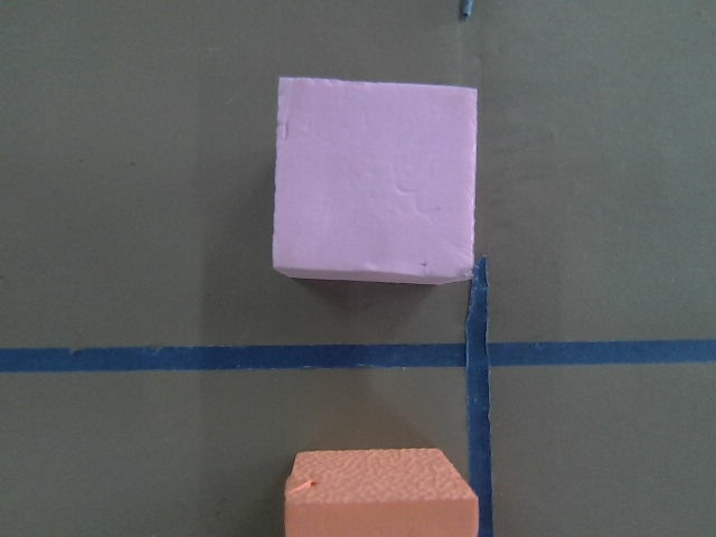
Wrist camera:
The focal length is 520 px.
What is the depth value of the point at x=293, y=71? I'd say 22.3 cm.
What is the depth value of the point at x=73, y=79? I'd say 21.8 cm.
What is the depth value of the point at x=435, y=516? I'd say 15.3 cm.
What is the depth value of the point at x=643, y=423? I'd say 22.0 cm.
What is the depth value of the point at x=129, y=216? I'd say 21.6 cm.
